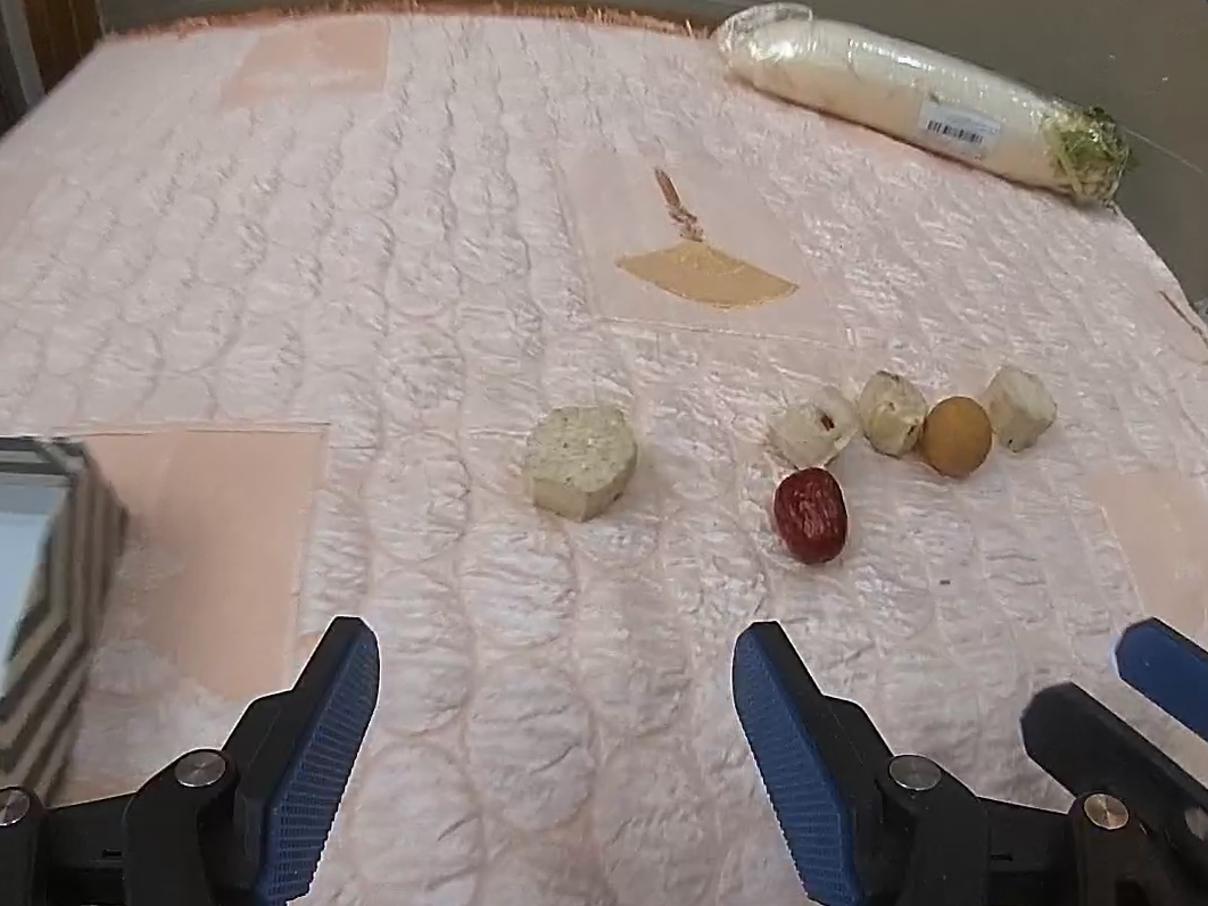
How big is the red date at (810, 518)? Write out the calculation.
Real size ≈ 2.8 cm
Opposite edges: (794, 471), (825, 563)
Apparent size = √((825 − 794)² + (563 − 471)²) = 97 px
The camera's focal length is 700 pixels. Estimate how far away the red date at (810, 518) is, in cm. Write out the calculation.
Distance from the camera = focal length × real size / apparent size = 700 × 2.8 / 97 = 20.2 cm
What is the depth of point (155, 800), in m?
0.066
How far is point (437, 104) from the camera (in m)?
0.343
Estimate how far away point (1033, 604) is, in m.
0.192
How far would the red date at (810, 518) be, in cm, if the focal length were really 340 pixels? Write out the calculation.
Distance from the camera = focal length × real size / apparent size = 340 × 2.8 / 97 = 9.8 cm
